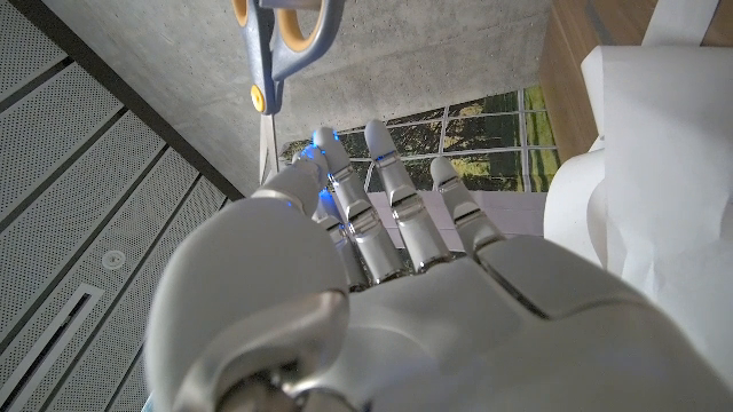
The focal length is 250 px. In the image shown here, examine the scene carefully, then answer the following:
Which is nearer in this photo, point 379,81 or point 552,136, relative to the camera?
point 552,136

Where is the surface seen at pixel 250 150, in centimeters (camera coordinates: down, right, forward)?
(-28.1, -54.8, 126.8)

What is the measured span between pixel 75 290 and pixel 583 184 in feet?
4.955

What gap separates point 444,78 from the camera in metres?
0.801

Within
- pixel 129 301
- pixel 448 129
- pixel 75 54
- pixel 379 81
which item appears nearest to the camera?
pixel 448 129

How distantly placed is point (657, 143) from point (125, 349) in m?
1.639

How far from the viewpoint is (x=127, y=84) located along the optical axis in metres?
1.086

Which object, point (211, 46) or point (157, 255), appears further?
point (157, 255)

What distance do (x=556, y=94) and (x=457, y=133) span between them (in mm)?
232

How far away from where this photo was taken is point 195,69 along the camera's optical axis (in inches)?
38.09

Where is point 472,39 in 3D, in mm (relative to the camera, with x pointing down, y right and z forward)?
(-439, 309, 706)

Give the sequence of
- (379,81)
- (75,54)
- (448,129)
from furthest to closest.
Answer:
(75,54) > (379,81) > (448,129)

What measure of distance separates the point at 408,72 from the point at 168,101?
3.415 ft

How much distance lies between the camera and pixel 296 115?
1.036 metres

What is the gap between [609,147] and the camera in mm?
230

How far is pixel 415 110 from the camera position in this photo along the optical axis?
0.894m

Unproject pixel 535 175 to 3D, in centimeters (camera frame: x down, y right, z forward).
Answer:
(-7.7, 40.3, 58.8)

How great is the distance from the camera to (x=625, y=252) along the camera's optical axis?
227 mm

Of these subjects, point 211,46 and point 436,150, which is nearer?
point 436,150

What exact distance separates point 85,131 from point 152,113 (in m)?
0.255

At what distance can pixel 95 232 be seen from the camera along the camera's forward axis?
100.6 cm

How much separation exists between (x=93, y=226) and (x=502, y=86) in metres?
1.551

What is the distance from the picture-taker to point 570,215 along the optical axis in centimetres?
31.8
